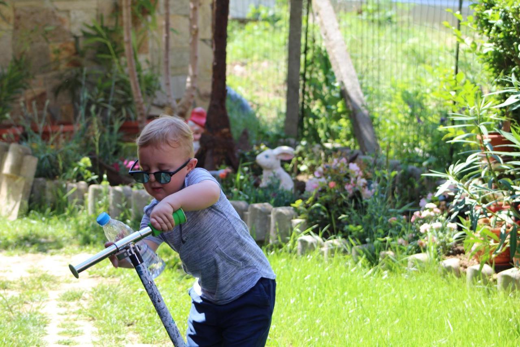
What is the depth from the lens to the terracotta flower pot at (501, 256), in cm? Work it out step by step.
Edge pixels: (482, 219), (509, 265)
True span parallel to the image plane ≈ 29.9 cm
Apparent span = √((509 − 482)² + (265 − 219)²) = 53 px
Focal length ≈ 1220 px
Depth = focal length × true span / apparent span = 1220 × 29.9 / 53 = 688.3 cm
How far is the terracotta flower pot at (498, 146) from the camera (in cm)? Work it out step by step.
Edge pixels: (477, 136), (511, 158)
True span parallel to the image plane ≈ 25.0 cm
Apparent span = √((511 − 477)² + (158 − 136)²) = 40 px
Depth = focal length × true span / apparent span = 1220 × 25.0 / 40 = 762.5 cm
